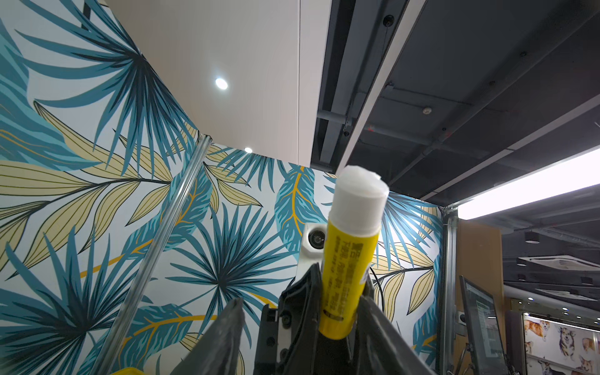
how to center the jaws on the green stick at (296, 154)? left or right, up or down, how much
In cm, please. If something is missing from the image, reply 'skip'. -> skip
State whether the stick at (350, 253) appears left or right of the gripper. If something is missing from the image, reply 'skip'. -> right
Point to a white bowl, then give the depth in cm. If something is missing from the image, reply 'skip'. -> skip
